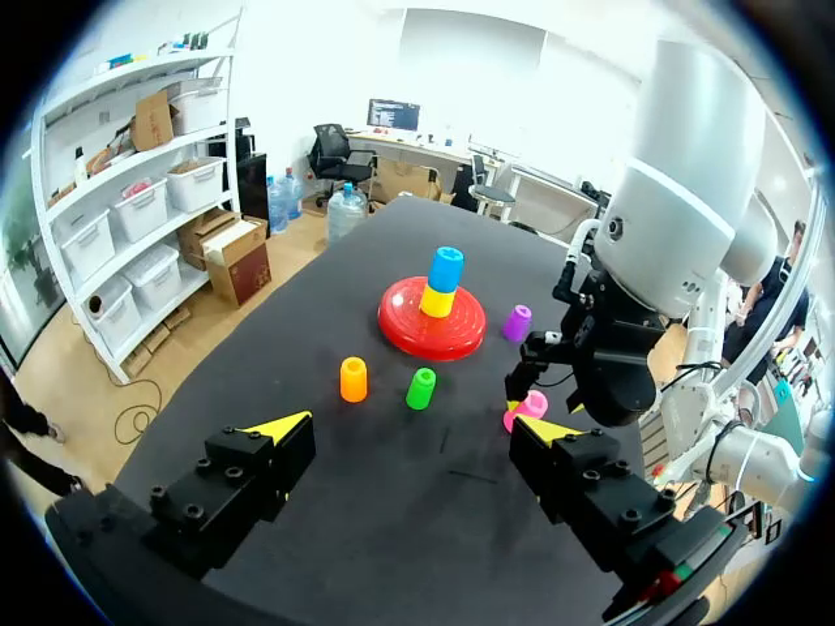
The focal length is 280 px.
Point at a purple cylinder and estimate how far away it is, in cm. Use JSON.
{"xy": [517, 326], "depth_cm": 43.8}
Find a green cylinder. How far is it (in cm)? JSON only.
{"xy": [422, 387], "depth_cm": 29.7}
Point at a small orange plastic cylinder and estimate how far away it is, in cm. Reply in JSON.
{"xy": [352, 372], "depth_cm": 28.5}
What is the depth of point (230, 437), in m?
0.061
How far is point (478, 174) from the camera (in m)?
2.001
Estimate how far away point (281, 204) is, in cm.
209.6
